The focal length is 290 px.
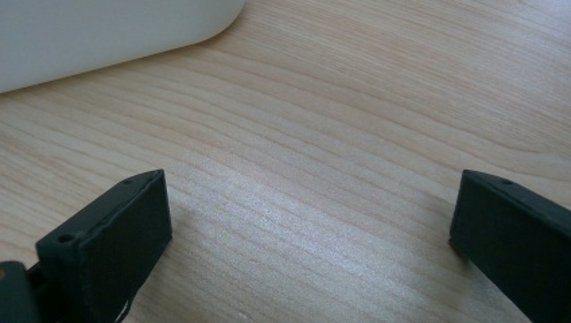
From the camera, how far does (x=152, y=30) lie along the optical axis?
118 mm

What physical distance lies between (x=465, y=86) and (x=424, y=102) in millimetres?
21

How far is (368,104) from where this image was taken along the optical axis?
0.404ft

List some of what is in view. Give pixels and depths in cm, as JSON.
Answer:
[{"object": "white tub", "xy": [101, 34], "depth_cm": 11.2}]

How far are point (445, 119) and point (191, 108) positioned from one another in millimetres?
105

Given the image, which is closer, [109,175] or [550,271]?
[550,271]

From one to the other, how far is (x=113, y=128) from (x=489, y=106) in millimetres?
156

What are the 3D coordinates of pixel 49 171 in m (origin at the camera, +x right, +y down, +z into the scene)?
(-0.090, 0.004, 0.111)

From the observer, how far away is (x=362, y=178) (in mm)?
110

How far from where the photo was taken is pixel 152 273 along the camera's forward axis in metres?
0.095

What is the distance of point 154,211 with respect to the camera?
0.074m

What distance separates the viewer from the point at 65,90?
12.7cm

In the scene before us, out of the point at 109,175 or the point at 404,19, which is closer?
the point at 109,175

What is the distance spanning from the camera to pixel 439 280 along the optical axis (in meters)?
0.094

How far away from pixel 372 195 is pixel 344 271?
0.029 meters

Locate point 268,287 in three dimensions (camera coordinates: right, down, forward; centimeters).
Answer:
(-0.5, 4.1, 9.4)

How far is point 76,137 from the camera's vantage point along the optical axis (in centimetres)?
11.7

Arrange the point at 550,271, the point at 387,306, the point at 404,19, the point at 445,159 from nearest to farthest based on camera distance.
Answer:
1. the point at 550,271
2. the point at 387,306
3. the point at 445,159
4. the point at 404,19
